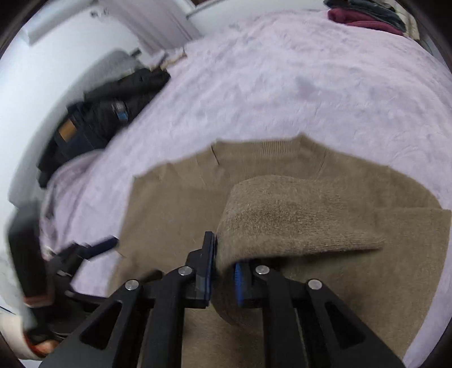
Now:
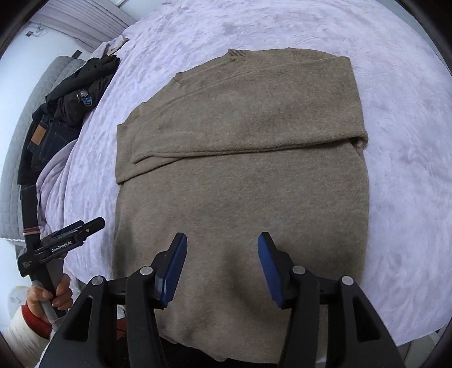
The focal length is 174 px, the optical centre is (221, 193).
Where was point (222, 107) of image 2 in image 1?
hidden
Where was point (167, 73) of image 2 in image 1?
[208, 130]
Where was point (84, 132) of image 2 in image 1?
[113, 148]
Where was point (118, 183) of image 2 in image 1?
[118, 251]
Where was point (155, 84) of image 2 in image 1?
[190, 139]
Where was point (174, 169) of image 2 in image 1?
hidden
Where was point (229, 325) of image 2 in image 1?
out of view
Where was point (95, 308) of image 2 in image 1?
on the gripper
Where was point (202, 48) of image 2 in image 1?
[262, 109]
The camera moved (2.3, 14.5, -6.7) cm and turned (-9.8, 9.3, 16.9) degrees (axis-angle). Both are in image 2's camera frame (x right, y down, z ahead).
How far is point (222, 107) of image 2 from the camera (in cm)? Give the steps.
Same point in image 1: hidden, so can't triangulate
Depth ≈ 23.2 cm
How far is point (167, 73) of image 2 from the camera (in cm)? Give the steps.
Same point in image 1: (208, 130)
Lens distortion: too large to triangulate
Depth ≈ 32.8 cm
